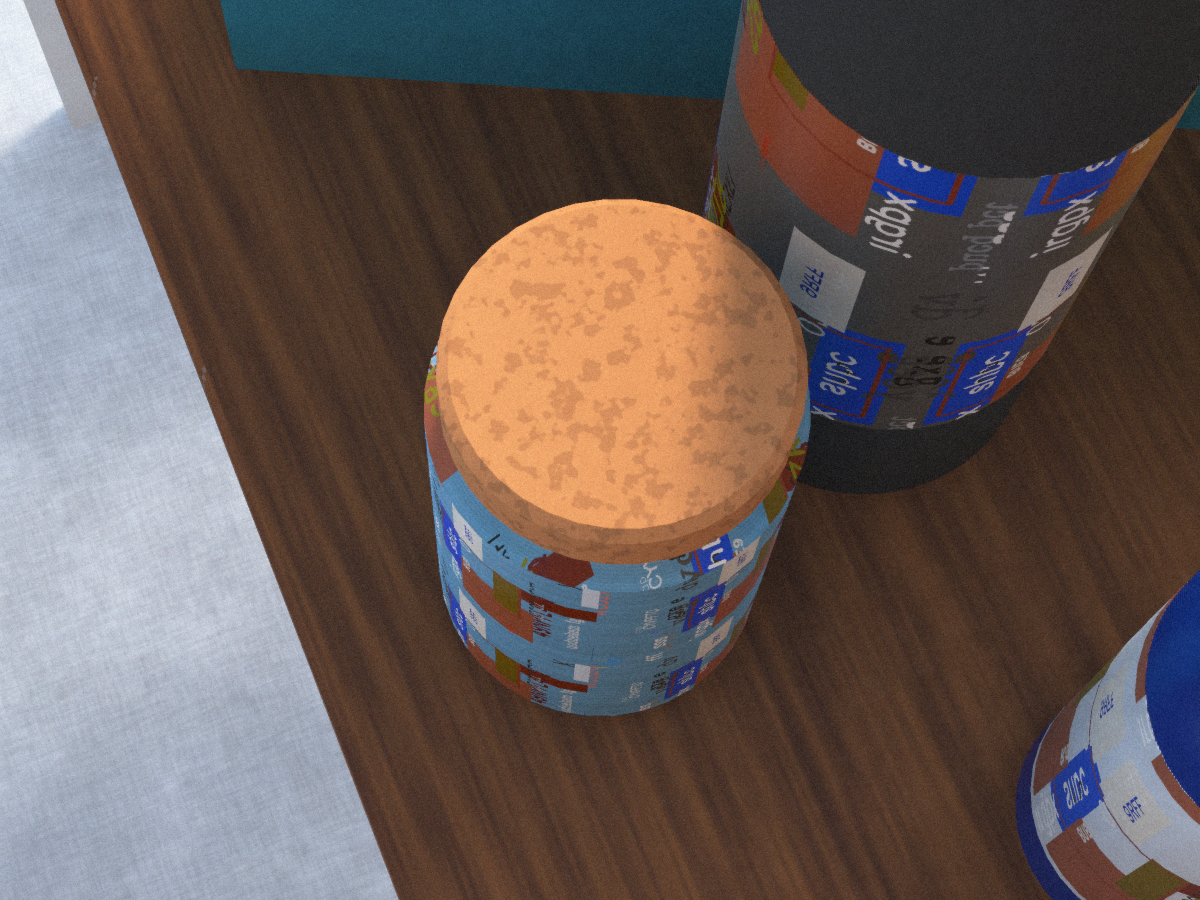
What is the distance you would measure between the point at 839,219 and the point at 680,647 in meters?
0.093

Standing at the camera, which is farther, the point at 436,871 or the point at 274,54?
the point at 274,54

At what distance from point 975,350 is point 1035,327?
0.042 ft

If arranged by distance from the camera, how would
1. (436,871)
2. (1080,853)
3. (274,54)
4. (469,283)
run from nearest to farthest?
(469,283) → (1080,853) → (436,871) → (274,54)

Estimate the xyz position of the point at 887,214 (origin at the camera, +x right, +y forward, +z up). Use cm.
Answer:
(4.7, 36.4, 3.8)

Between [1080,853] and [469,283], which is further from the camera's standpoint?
[1080,853]

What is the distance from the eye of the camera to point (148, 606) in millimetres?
1410

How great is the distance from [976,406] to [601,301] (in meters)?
0.106

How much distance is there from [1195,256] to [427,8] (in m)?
0.181

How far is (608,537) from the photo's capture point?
1.182 ft

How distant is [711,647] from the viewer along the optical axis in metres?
0.439

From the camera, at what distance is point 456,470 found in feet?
1.247

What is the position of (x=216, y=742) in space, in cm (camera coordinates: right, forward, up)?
(-23.6, 138.2, -18.0)

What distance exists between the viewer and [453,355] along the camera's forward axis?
36.9 cm

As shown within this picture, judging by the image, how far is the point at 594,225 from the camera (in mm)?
378

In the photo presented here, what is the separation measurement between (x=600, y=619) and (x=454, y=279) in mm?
131

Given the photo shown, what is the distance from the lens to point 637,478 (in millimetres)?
363

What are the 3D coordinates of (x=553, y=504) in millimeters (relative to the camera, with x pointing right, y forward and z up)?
(-7, 361, -9)

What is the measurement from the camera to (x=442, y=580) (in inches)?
17.91

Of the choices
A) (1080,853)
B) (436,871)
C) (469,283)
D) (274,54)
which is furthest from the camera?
(274,54)

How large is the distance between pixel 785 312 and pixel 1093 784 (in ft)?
0.346

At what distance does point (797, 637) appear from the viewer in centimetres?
47.5

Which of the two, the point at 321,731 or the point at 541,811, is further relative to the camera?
the point at 321,731
